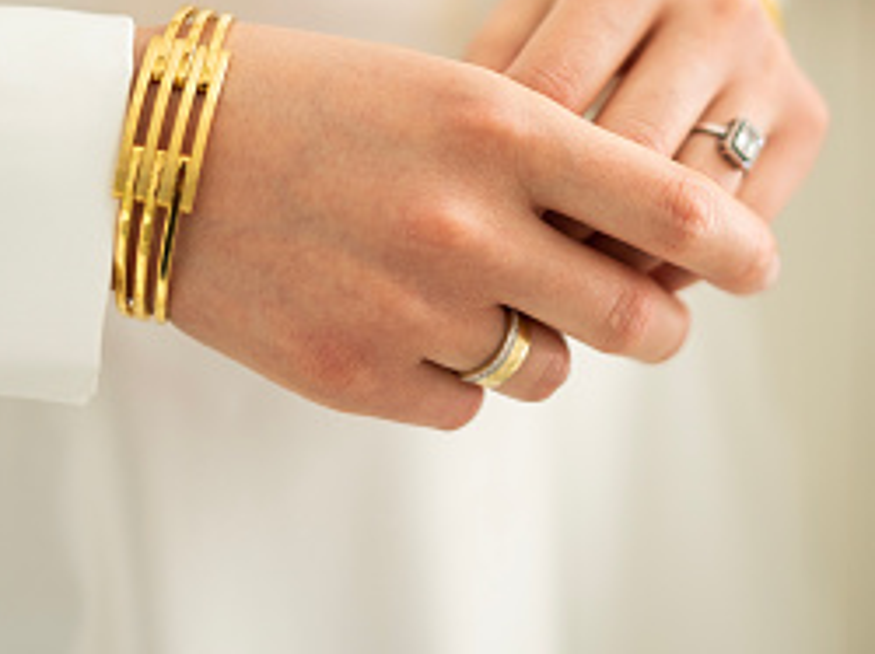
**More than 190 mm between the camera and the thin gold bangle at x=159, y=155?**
Yes

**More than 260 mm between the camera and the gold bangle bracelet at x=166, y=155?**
Yes

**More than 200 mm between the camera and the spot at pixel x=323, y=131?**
Yes

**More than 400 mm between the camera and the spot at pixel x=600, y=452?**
Yes

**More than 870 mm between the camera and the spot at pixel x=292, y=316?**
No

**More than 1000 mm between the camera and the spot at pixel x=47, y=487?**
No

